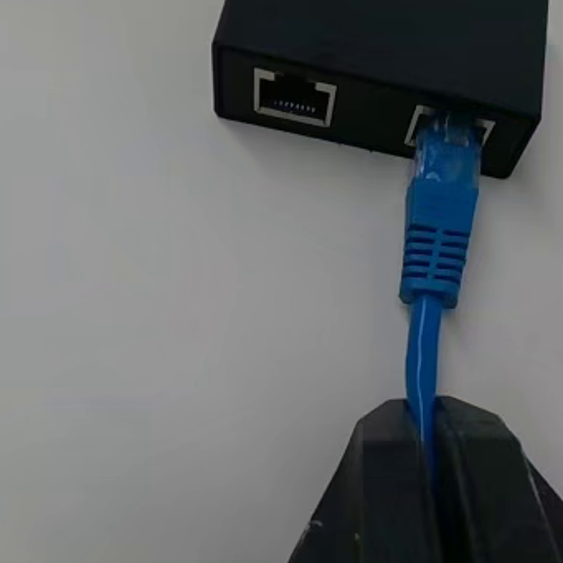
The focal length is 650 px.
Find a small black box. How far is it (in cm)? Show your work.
Pixel: (342, 55)
Opposite edges: (215, 71), (542, 71)
Apparent span = 542 - 215 = 327 px
Actual span ≈ 5.6 cm
Distance = focal length × actual span / apparent span = 650 × 5.6 / 327 = 11.1 cm
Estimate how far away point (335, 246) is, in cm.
11.8
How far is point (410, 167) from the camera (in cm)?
12.5
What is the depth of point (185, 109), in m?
0.12
